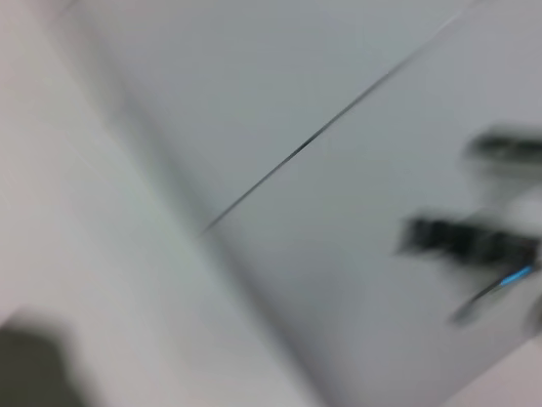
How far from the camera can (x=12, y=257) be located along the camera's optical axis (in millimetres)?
536

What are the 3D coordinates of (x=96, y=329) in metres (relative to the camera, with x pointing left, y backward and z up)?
(0.159, -0.569, -0.115)

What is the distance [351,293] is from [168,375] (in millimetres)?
319

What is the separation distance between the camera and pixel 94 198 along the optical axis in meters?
0.761

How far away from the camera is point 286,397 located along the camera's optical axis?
0.846m

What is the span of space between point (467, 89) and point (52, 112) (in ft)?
1.782

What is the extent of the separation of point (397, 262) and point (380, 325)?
0.088 m

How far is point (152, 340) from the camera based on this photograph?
0.641 metres

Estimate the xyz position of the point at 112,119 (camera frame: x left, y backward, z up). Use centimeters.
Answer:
(23.1, -90.0, 12.2)

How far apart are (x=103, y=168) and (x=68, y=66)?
0.177 meters

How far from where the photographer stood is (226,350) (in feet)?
2.567

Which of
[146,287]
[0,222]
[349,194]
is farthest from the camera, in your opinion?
[349,194]

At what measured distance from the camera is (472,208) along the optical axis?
82.1 cm

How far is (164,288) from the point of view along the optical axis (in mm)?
752

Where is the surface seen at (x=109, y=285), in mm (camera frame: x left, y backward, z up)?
(167, -644, -85)

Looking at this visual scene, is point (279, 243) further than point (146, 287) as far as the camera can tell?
Yes

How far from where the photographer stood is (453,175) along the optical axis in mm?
819

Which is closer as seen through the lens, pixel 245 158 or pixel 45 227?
pixel 45 227

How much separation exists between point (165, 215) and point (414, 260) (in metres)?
0.351

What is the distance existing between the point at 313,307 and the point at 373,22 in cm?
39.0

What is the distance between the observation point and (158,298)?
72.1 cm

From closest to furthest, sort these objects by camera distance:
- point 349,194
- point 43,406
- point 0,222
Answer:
point 43,406
point 0,222
point 349,194
